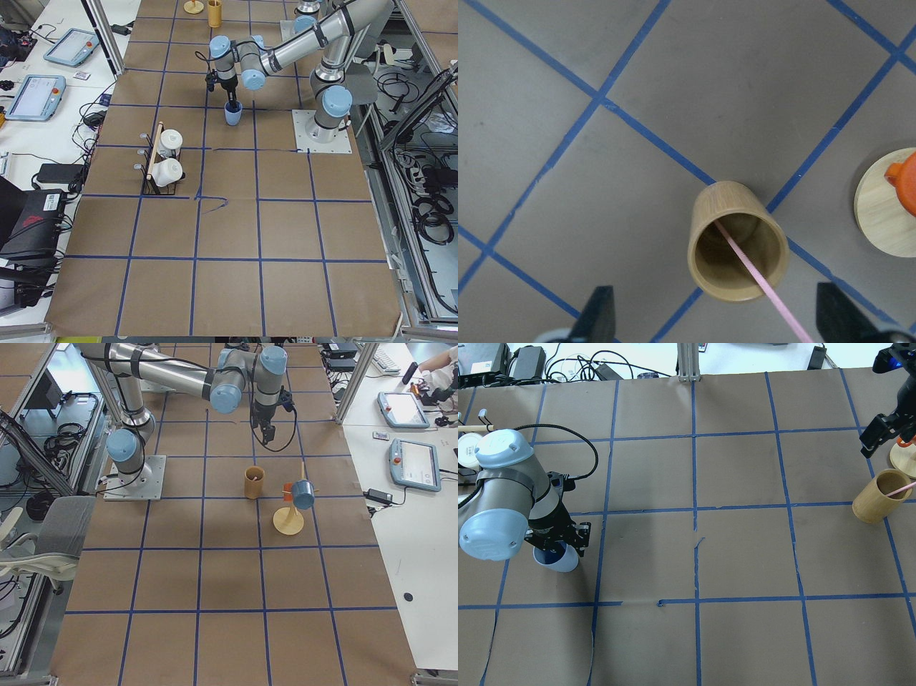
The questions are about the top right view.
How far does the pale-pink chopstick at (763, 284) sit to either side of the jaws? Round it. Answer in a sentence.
Laterally, the pale-pink chopstick at (763, 284) lies away from the gripper tips by 5 centimetres to the right.
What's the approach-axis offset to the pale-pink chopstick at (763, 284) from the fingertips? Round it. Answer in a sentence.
Projected onto the approach axis, the distance from the fingertips to the pale-pink chopstick at (763, 284) comes to 10 centimetres.
